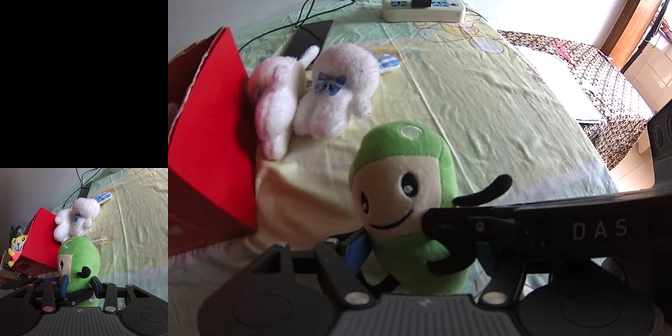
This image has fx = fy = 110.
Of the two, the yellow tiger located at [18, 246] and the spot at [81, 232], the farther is the yellow tiger located at [18, 246].
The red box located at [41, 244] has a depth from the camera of 30 cm.
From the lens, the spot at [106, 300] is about 7 cm away.
